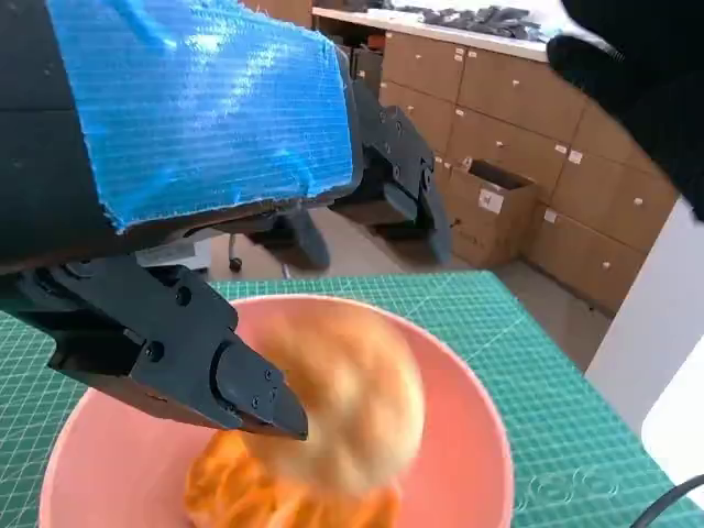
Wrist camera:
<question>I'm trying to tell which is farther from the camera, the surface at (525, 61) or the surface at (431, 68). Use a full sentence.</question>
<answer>Given the surface at (525, 61) and the surface at (431, 68), the farther one from the lens is the surface at (431, 68).</answer>
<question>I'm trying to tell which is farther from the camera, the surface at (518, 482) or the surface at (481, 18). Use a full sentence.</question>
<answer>Given the surface at (518, 482) and the surface at (481, 18), the farther one from the lens is the surface at (481, 18).</answer>
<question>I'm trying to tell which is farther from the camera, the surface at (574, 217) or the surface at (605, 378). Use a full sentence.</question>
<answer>Given the surface at (574, 217) and the surface at (605, 378), the farther one from the lens is the surface at (574, 217).</answer>
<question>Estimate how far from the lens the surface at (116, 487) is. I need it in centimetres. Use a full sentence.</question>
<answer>Seen from the camera, the surface at (116, 487) lies at a depth of 19 cm.</answer>
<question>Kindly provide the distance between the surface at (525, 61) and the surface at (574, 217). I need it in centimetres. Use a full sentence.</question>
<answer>Between the surface at (525, 61) and the surface at (574, 217), the distance is 64 cm.</answer>
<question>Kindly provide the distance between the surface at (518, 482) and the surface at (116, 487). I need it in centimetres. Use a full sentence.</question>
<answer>distance from the surface at (518, 482) to the surface at (116, 487) is roughly 24 cm</answer>
